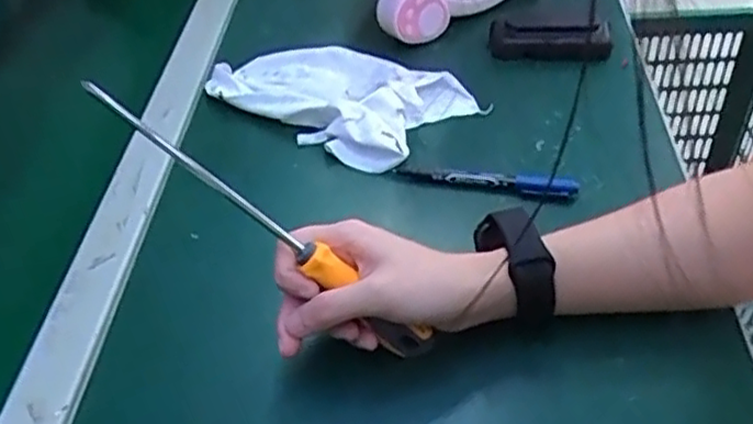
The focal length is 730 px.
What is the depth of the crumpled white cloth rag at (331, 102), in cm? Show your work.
Endpoints: (205, 84), (491, 109)
Real size ≈ 25.3 cm
Size in the image = √((491 - 205)² + (109 - 84)²) = 287 px
Depth = focal length · real size / size in the image = 730 · 25.3 / 287 = 64.4 cm
